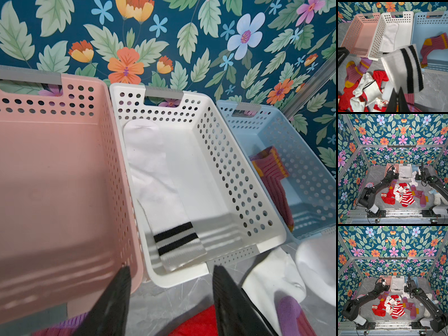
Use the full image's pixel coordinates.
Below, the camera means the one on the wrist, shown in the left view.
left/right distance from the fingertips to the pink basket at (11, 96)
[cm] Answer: 24.1 to the left
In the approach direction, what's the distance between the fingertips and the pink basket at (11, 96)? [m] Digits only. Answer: 0.230
